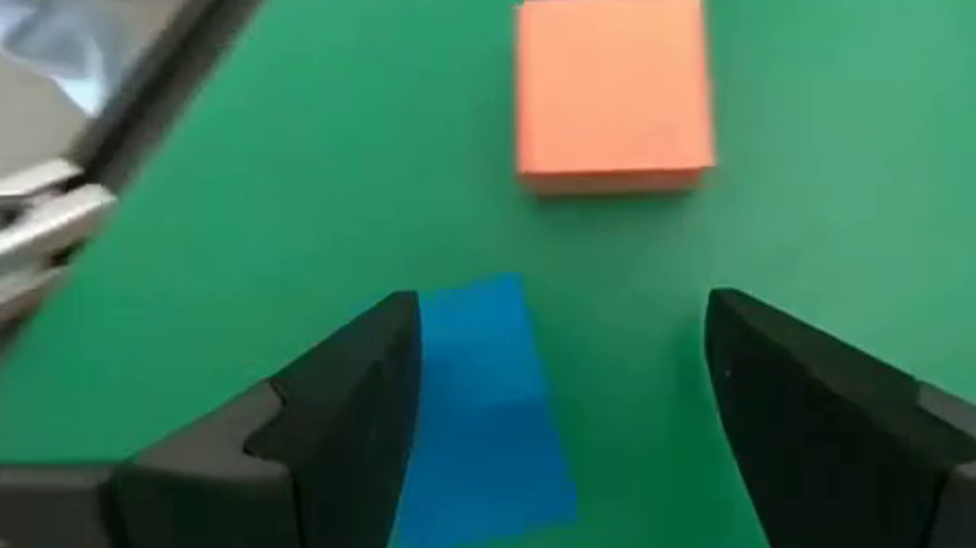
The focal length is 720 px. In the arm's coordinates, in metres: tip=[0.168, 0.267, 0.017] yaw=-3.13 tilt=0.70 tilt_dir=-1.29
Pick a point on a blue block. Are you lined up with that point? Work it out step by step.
Blue block: at (488, 417)
Going straight down, the gripper lands at: (570, 332)
Error right in the picture ≈ -0.012 m
Error up in the picture ≈ -0.015 m
Picture right, in the arm's axes = (cos(yaw), sin(yaw)) = (cos(-3.13), sin(-3.13)) = (-1.000, -0.012)
Picture up, in the arm's axes = (-sin(yaw), cos(yaw)) = (0.012, -1.000)
Move = error right · picture right + error up · picture up = -0.012 · (-1.000, -0.012) + (-0.015) · (0.012, -1.000) = (0.012, 0.015) m
Goal = tip + move = (0.168, 0.267) + (0.012, 0.015) = (0.180, 0.282) m
Distance to move = √(0.012² + 0.015²) = 0.019 m
Lined up (within 0.02 m)? 0.019 < 0.02, so yes
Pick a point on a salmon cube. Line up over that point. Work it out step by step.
Salmon cube: at (615, 88)
Going straight down, the gripper lands at: (570, 332)
Error right in the picture ≈ 0.010 m
Error up in the picture ≈ 0.038 m
Picture right, in the arm's axes = (cos(yaw), sin(yaw)) = (cos(-3.13), sin(-3.13)) = (-1.000, -0.012)
Picture up, in the arm's axes = (-sin(yaw), cos(yaw)) = (0.012, -1.000)
Move = error right · picture right + error up · picture up = 0.010 · (-1.000, -0.012) + 0.038 · (0.012, -1.000) = (-0.010, -0.038) m
Goal = tip + move = (0.168, 0.267) + (-0.010, -0.038) = (0.158, 0.229) m
Distance to move = √((-0.010)² + (-0.038)²) = 0.039 m
Already lined up (within 0.02 m)? 0.039 ≥ 0.02, so no
